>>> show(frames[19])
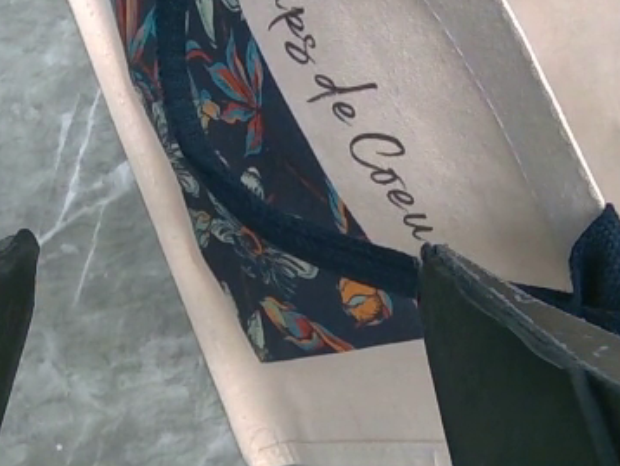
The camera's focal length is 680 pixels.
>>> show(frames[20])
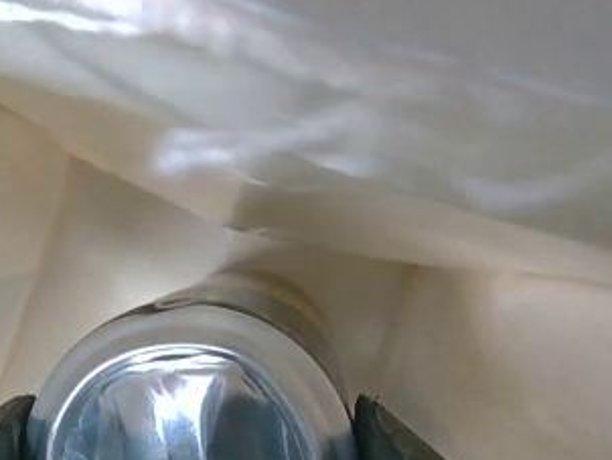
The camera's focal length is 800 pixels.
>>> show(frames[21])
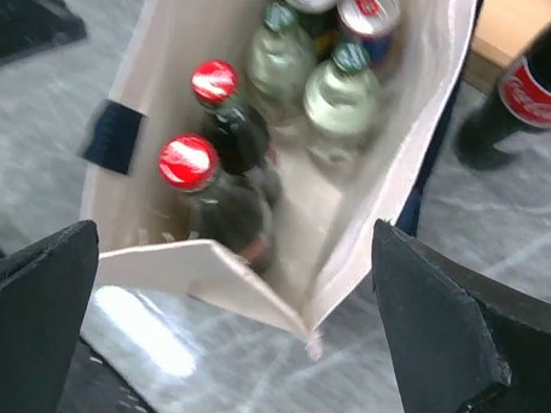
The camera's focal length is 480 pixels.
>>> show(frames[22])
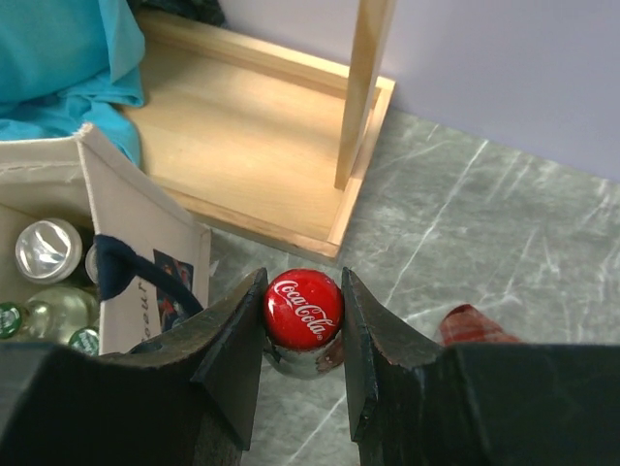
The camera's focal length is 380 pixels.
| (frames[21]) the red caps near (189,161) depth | 22 centimetres. |
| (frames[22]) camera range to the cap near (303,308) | 10 centimetres. |
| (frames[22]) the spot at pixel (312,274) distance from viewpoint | 13 centimetres. |
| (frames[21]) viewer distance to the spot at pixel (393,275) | 13 centimetres. |
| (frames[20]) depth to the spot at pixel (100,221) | 26 centimetres. |
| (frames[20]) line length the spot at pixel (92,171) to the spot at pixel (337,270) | 9 centimetres. |
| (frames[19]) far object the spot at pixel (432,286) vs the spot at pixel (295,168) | The spot at pixel (295,168). |
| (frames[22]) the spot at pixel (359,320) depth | 9 centimetres. |
